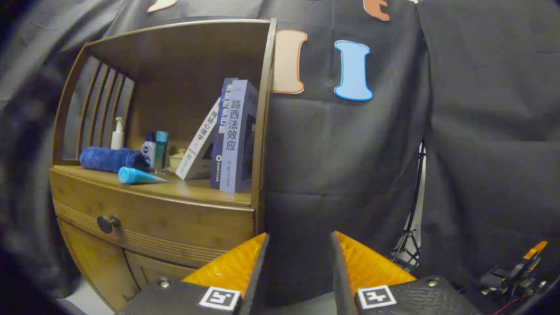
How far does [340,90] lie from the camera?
77.9cm

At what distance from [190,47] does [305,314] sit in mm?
1315

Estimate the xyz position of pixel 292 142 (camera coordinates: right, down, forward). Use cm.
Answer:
(4.5, -6.2, 77.3)

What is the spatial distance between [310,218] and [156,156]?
60.5cm

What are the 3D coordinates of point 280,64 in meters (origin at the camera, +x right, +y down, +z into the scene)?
(-0.007, -0.397, 0.734)

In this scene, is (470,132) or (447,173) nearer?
(470,132)

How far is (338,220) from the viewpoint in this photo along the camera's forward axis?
0.817m

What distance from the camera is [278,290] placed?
827mm

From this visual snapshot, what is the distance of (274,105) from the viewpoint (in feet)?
2.472

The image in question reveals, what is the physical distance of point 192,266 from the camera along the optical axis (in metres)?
0.330

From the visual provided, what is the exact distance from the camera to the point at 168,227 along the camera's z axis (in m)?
0.328

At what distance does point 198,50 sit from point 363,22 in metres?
0.798

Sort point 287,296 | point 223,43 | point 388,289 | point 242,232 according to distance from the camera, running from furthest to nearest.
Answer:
1. point 287,296
2. point 223,43
3. point 242,232
4. point 388,289

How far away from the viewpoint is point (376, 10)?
2.581ft

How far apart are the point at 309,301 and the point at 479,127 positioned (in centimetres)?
127.3

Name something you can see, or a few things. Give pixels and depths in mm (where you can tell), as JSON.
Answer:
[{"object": "round dark knob", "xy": [109, 224]}, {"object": "light blue tube", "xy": [139, 176], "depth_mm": 369}, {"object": "countertop", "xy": [188, 188]}, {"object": "rolled blue towel", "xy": [112, 160]}, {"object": "wooden cabinet", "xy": [155, 218], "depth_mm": 325}, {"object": "orange clamp", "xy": [520, 273]}]

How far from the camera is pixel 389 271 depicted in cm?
8.2

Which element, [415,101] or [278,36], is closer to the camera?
[278,36]
